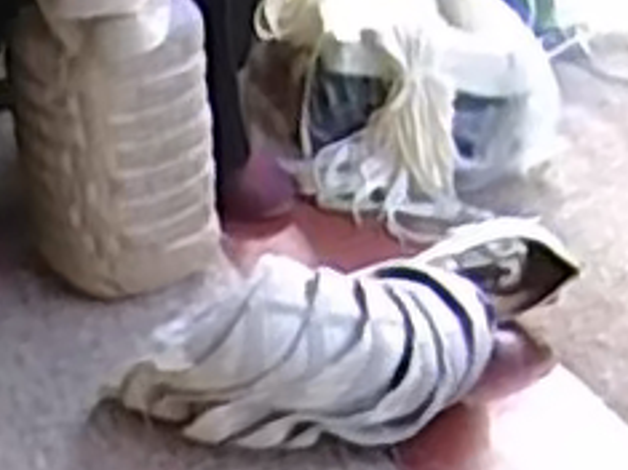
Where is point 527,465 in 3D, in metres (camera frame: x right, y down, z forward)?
(0.189, 0.204, 1.423)

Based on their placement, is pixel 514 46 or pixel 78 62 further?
pixel 514 46

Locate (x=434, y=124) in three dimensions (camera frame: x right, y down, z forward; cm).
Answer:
(13.9, -12.8, 183.8)

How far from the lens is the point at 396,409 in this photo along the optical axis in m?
1.376

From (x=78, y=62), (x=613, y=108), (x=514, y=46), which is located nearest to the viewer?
(x=78, y=62)

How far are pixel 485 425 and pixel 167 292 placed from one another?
38.5cm

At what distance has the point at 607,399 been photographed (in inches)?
60.92

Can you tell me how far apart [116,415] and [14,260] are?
30.4cm

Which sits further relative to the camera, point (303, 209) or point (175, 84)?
point (303, 209)

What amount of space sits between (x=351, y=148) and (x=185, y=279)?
0.278m

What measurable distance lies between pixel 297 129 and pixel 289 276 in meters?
0.554

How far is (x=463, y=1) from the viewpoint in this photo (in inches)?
82.25

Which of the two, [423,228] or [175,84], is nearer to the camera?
[175,84]

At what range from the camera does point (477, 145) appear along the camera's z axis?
73.31 inches

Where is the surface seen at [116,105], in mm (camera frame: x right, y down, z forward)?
(-189, -124, 1511)

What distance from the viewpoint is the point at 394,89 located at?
1.831 metres

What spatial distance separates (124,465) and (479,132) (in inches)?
26.61

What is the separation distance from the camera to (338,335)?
1352 mm

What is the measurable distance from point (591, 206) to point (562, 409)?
1.675 ft

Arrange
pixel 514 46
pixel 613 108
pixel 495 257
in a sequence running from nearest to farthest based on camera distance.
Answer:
1. pixel 495 257
2. pixel 514 46
3. pixel 613 108

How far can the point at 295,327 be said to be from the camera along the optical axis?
1348mm

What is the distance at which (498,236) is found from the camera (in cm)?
171.2

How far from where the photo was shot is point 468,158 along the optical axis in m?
1.867
